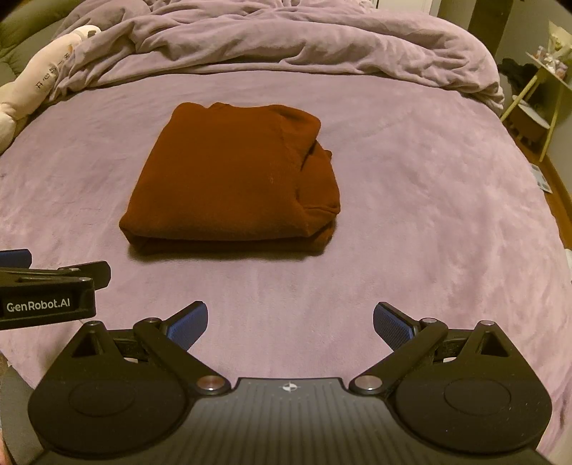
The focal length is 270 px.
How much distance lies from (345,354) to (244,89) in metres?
0.489

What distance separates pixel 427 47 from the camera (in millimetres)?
514

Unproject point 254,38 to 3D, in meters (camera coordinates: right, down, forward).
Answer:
(-0.079, -0.469, 0.483)

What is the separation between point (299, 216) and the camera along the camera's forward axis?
0.793ft

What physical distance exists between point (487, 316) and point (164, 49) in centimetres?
84.2

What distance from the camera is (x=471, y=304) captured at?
0.765 feet

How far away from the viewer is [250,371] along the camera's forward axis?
20.6 cm

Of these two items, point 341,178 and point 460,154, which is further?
point 460,154

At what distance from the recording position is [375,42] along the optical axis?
1.575 feet

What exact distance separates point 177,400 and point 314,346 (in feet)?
0.611

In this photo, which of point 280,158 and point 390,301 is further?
point 280,158

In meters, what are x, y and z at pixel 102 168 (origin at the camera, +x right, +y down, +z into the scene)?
(-0.305, -0.119, 0.347)

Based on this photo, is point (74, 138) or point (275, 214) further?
point (74, 138)

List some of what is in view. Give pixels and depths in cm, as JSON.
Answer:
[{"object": "smooth mauve plush blanket", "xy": [411, 222], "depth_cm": 29.4}, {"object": "rust-brown sweater", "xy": [229, 175], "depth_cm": 25.7}]

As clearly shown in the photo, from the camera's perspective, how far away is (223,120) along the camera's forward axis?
333 millimetres

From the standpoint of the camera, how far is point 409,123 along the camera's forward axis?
409mm

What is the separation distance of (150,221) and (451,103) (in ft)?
2.119

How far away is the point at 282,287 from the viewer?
0.815 feet
